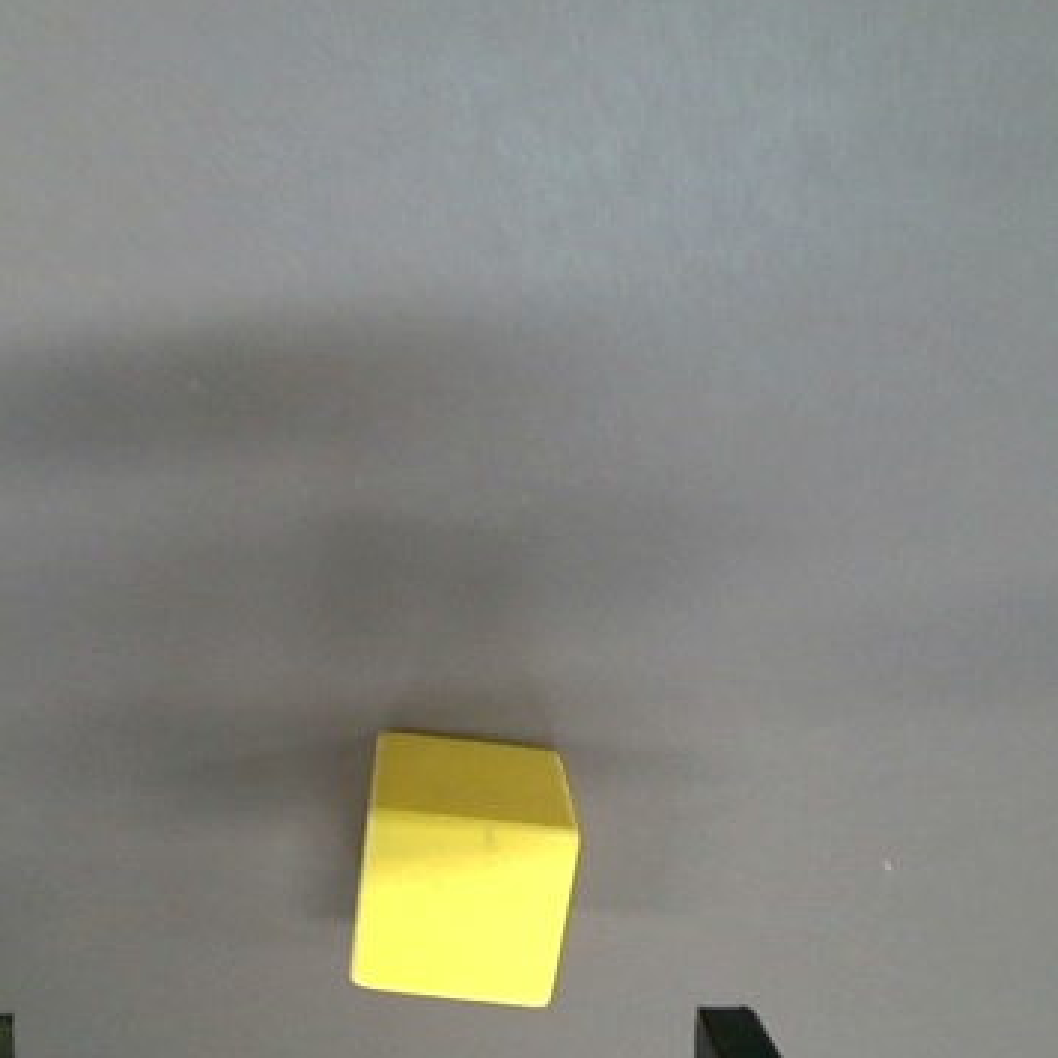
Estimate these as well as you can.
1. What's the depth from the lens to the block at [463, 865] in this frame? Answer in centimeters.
It's roughly 26.7 centimeters from the lens.
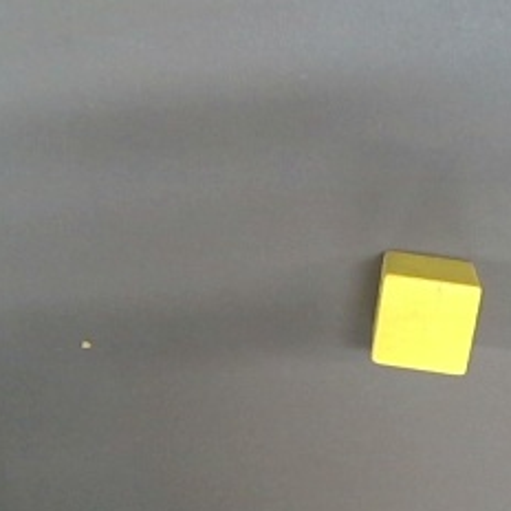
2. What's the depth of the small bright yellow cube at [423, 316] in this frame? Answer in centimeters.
It's roughly 43.0 centimeters from the lens.
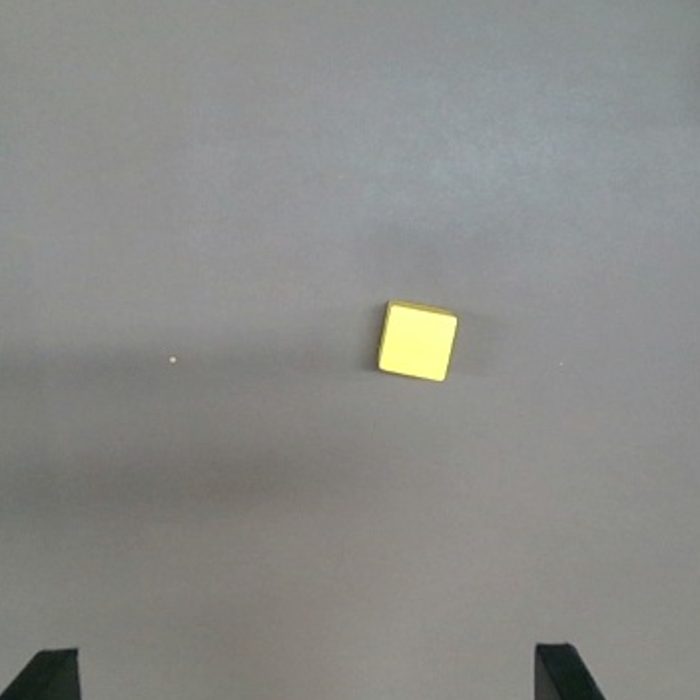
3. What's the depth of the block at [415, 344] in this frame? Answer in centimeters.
It's roughly 56.9 centimeters from the lens.
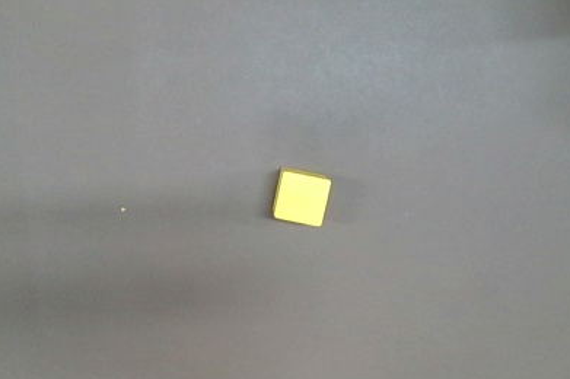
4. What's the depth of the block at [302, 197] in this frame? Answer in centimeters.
It's roughly 57.0 centimeters from the lens.
